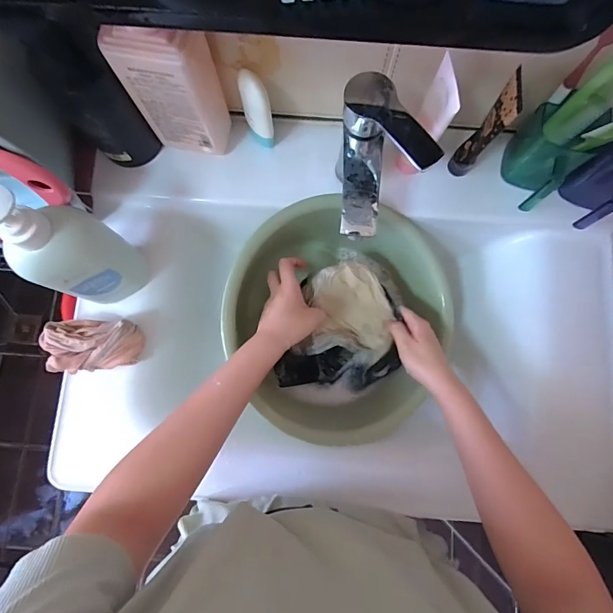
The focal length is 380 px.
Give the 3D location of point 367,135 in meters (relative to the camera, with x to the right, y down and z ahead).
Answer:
(0.064, -0.178, 0.398)

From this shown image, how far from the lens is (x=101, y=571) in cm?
23.6

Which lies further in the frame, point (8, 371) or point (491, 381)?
point (8, 371)

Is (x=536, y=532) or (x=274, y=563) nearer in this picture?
(x=274, y=563)

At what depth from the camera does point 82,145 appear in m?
0.506

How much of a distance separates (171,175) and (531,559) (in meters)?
0.565

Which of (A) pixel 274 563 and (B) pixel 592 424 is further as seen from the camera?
(B) pixel 592 424

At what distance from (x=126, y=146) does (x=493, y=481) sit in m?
0.555

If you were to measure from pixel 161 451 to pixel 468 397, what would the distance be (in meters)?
0.320

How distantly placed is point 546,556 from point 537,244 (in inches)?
14.24

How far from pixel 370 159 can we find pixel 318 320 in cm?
19.1

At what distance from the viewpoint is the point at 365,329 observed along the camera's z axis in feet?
1.689

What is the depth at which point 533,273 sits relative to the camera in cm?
51.2

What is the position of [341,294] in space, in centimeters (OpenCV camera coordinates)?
(4.6, -1.6, 50.3)

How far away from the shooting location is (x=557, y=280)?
0.495 m

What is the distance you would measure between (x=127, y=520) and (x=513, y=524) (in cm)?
33.5

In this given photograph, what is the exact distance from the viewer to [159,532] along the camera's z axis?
31.3 centimetres

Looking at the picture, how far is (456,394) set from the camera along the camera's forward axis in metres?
0.426

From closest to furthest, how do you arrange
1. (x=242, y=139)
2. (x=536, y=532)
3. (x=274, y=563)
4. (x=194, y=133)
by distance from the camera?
(x=274, y=563), (x=536, y=532), (x=194, y=133), (x=242, y=139)

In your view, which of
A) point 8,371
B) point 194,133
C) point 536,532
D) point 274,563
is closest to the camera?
point 274,563

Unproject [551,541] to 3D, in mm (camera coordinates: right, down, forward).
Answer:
(212, 203, 330)

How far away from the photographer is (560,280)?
493mm

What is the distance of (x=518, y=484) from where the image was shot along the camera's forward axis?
364mm
